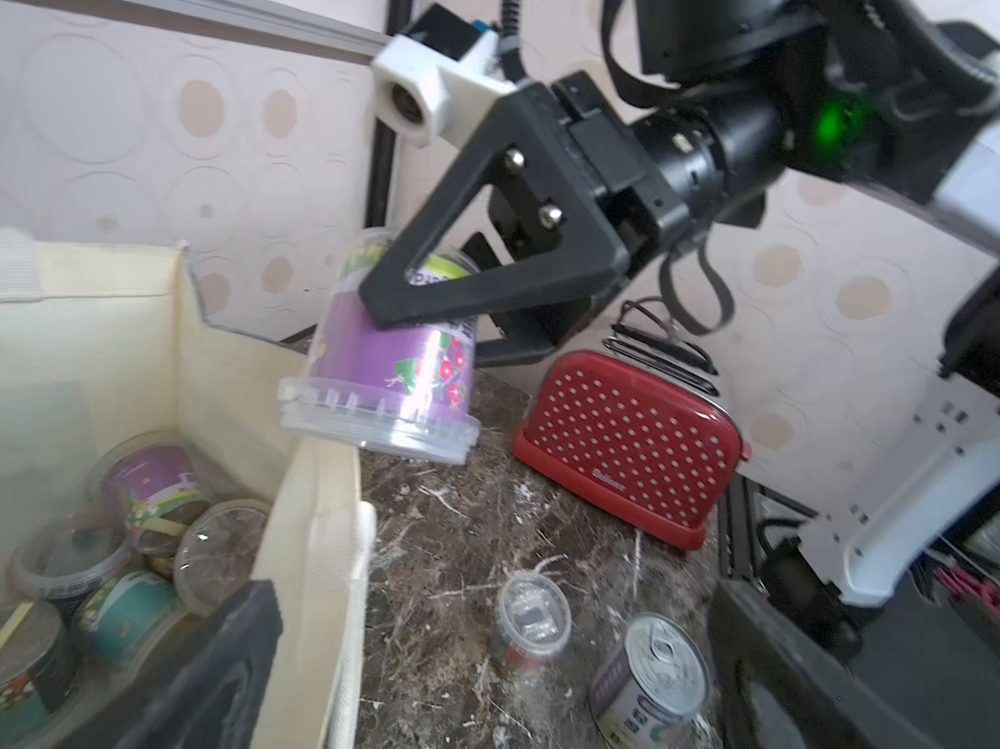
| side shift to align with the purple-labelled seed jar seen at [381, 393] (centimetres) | left 3.3 |
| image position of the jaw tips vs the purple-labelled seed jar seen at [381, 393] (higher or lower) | lower |
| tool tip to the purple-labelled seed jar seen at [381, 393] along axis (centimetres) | 5.2 |
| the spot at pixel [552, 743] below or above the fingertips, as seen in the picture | below |
